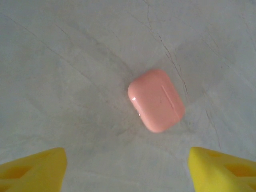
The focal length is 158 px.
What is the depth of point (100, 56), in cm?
15.9
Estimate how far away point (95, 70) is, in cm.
15.8
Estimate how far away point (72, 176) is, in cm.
15.3
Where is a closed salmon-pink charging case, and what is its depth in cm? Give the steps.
Pixel: (156, 100)
Edges: (141, 75), (171, 126)
Span in pixels = √((171 - 141)² + (126 - 75)²) = 59 px
True span ≈ 5.9 cm
Depth = focal length × true span / span in pixels = 158 × 5.9 / 59 = 15.8 cm
